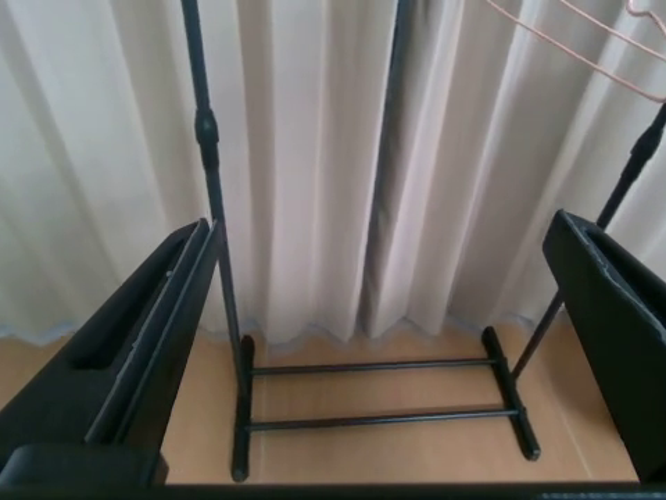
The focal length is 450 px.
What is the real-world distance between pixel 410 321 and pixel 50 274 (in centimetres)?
102.9

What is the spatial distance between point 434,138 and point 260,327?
751 mm

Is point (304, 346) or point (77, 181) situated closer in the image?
point (77, 181)

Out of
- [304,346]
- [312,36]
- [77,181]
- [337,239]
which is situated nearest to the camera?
[312,36]

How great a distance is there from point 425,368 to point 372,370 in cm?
16.2

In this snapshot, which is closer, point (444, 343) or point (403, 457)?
point (403, 457)

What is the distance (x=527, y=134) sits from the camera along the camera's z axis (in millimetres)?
1001

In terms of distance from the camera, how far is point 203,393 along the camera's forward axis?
1284 millimetres

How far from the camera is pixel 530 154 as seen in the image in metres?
1.028

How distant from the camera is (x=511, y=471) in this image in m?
1.148

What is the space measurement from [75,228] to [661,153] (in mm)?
1404

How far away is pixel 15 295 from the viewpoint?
4.106 feet

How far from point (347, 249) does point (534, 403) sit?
2.364 feet

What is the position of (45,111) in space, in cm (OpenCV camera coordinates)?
(-53.6, -25.8, 85.8)

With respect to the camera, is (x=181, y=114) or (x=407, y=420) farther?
(x=407, y=420)

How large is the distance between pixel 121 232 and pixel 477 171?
32.69 inches

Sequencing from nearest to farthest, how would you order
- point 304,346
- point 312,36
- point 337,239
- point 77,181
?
point 312,36, point 77,181, point 337,239, point 304,346

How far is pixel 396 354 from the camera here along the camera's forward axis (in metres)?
1.393

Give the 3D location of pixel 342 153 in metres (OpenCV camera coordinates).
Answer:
(0.020, -0.209, 0.985)

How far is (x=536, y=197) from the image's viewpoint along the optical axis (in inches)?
42.53

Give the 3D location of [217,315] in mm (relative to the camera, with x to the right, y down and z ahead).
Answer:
(-339, 193, 1347)

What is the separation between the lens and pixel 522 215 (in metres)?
1.130

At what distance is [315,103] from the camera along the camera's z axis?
91.8cm
